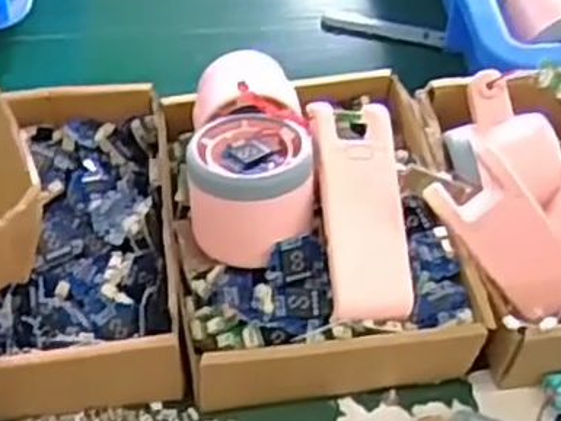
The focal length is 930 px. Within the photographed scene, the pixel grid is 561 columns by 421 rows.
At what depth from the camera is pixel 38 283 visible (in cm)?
45.5

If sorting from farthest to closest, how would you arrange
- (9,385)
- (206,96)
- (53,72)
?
(53,72) > (206,96) > (9,385)

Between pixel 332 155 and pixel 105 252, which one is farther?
pixel 105 252

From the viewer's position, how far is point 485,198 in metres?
0.429

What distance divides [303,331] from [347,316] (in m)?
0.021

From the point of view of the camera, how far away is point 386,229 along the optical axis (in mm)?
434

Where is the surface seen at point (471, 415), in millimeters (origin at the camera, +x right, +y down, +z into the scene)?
(89, 96, 443)

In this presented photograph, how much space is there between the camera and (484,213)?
16.81 inches

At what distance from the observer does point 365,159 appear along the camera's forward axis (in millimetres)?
434

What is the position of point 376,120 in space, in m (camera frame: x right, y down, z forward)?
(0.046, -0.044, 0.447)

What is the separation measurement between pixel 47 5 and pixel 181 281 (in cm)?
51.4

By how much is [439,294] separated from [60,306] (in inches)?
7.10

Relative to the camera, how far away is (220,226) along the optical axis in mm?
442

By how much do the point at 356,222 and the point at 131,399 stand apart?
5.40 inches

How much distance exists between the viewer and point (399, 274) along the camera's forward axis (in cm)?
43.3

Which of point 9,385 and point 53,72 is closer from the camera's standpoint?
point 9,385

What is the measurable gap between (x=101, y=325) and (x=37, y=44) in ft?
1.732

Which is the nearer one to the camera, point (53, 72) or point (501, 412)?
point (501, 412)

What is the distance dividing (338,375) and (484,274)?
0.084 meters

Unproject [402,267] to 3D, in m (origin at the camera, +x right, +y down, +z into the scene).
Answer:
(0.056, 0.026, 0.434)

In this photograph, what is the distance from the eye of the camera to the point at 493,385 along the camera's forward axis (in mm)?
466

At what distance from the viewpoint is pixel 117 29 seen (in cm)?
91.4

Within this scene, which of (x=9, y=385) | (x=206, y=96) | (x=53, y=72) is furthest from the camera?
(x=53, y=72)
